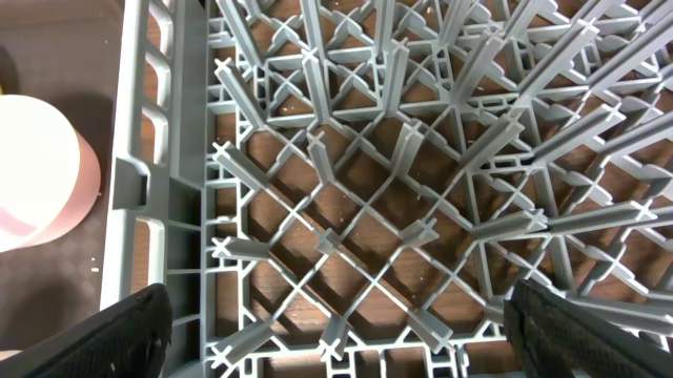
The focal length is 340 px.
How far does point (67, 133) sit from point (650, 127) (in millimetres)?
400

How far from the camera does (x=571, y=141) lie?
0.212m

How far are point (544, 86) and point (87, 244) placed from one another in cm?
37.8

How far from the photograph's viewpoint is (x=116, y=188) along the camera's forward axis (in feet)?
0.595

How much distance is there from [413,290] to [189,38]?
0.854ft

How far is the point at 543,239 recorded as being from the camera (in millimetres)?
244

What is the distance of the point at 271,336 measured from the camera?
0.235 m

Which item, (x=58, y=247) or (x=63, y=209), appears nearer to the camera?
(x=63, y=209)

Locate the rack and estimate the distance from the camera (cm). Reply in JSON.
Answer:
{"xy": [158, 125], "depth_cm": 22.6}

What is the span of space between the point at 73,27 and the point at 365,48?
285mm

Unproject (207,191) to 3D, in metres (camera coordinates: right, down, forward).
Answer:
(-0.098, 0.003, 0.266)

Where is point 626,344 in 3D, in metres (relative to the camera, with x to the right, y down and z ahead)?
(0.055, 0.029, 0.063)

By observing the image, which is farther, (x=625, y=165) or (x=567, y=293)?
(x=625, y=165)

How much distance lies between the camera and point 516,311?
0.091 m

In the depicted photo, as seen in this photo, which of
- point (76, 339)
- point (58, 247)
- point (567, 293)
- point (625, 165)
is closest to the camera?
point (76, 339)

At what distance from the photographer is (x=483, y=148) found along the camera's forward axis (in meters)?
0.218

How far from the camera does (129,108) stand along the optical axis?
0.193m

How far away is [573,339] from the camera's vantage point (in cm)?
7.0
